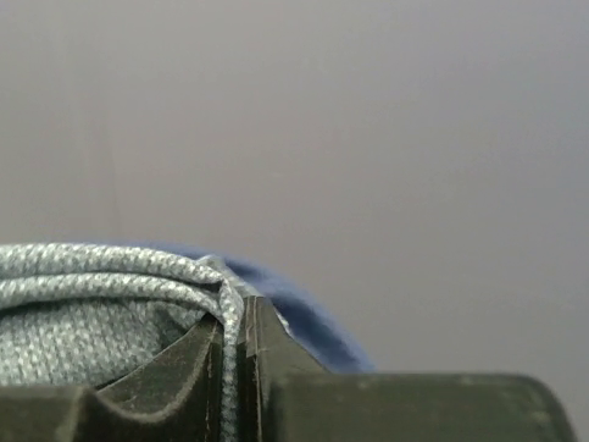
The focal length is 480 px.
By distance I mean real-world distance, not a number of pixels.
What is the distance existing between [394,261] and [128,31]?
1.195ft

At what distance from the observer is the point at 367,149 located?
19.05 inches

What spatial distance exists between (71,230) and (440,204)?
0.461m

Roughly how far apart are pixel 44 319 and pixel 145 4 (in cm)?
39.8

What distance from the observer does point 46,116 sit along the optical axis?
537 mm

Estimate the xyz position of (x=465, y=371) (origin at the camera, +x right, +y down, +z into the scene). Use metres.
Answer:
(0.211, 0.186, 0.594)

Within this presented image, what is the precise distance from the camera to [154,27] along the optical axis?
1.523 ft

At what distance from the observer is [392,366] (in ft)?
2.022

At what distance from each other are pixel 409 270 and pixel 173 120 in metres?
0.304

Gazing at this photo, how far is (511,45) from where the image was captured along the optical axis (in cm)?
41.0

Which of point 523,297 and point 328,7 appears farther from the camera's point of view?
point 523,297

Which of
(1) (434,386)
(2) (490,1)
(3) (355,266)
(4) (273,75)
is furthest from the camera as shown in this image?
(3) (355,266)

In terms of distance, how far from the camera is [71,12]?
0.471 m

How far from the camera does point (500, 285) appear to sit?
1.718 ft

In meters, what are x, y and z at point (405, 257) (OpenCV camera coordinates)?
(0.121, 0.040, 0.532)

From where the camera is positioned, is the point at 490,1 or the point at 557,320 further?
the point at 557,320

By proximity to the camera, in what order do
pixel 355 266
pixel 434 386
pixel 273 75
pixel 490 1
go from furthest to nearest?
pixel 355 266
pixel 273 75
pixel 490 1
pixel 434 386

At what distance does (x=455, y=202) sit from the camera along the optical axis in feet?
1.607

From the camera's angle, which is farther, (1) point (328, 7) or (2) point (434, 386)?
(1) point (328, 7)

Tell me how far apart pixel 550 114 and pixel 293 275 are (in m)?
0.309

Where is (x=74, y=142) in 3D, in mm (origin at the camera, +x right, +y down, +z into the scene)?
(-255, -91, 547)

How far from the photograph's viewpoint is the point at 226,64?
470 millimetres

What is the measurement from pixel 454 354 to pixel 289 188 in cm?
28.7
